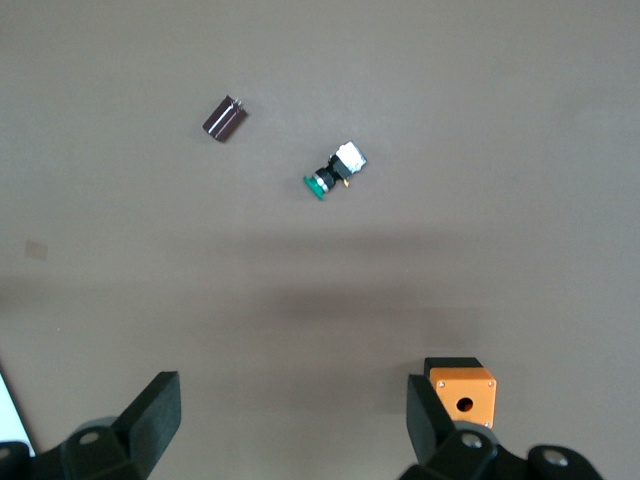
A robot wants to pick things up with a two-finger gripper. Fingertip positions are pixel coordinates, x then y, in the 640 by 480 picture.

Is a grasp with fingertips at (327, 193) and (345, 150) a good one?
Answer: No

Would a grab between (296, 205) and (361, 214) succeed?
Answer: No

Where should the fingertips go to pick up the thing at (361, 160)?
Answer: [[321, 154], [350, 190]]

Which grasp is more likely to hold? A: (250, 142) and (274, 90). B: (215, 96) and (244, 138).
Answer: B

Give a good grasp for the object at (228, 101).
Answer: [[211, 106], [242, 134]]

